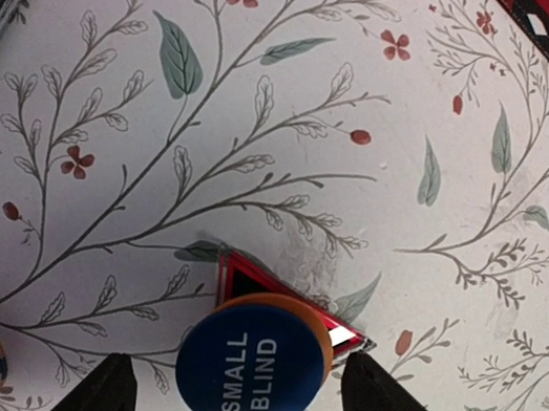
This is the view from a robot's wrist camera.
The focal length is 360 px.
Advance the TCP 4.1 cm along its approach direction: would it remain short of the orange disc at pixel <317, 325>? No.
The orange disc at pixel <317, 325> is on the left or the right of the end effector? right
